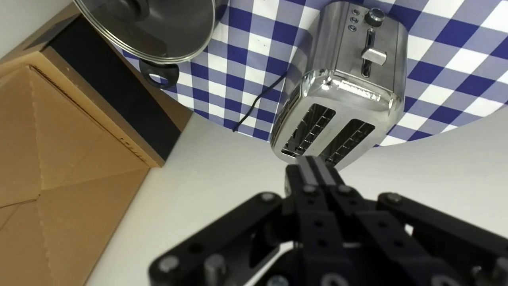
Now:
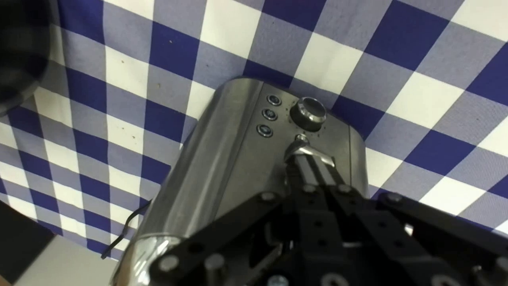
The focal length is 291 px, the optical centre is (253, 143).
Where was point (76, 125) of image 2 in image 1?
[229, 41]
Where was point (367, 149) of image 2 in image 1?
[409, 36]
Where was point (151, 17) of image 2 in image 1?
out of view
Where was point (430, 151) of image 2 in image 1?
[451, 33]
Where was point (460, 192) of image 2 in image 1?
[471, 57]
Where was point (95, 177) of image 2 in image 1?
[236, 75]
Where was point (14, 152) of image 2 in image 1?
[188, 64]
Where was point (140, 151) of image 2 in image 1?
[267, 54]
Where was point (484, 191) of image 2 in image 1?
[487, 55]
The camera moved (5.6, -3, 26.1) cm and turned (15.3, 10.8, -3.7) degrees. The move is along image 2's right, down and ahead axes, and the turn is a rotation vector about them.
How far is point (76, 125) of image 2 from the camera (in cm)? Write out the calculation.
Same point in image 1: (229, 41)
Lens distortion: small
Corrected for the turn = (229, 41) rotated by (-15.3, -10.8, 3.7) degrees = (179, 118)
Disparity in x = 179 - 76 = 103 px
Pixels from centre = 179 - 253 = -74 px
Depth = (focal length × move right - pixels from centre × move ahead) / disparity = (291 × 5.6 - (-74) × 26.1) / 103 = (1629.6 - (-1931.4)) / 103 = 3561 / 103 = 34.6 cm
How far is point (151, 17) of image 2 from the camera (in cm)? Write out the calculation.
Same point in image 1: out of view, so can't triangulate
Depth ≈ 25.1 cm
